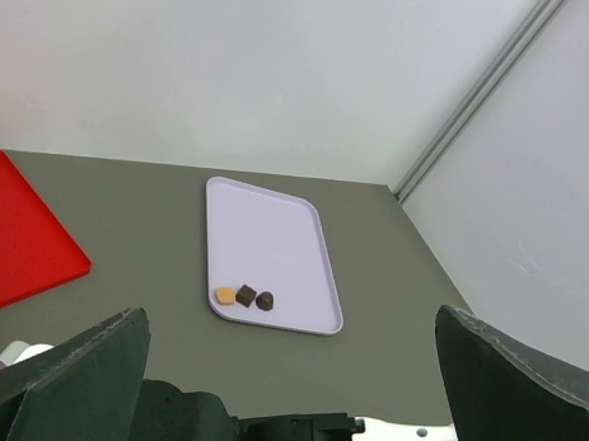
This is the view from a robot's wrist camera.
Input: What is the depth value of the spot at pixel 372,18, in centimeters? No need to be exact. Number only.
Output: 83
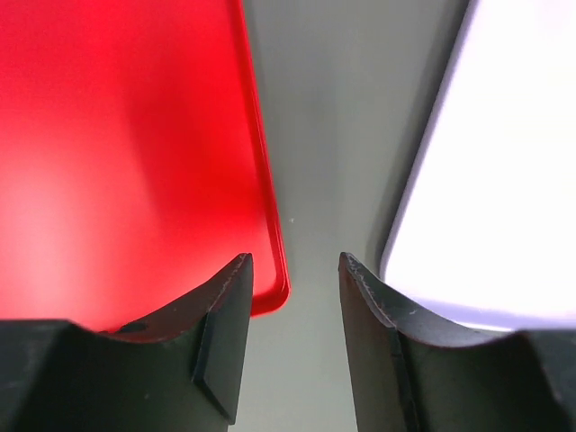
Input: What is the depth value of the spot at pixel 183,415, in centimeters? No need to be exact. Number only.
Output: 7
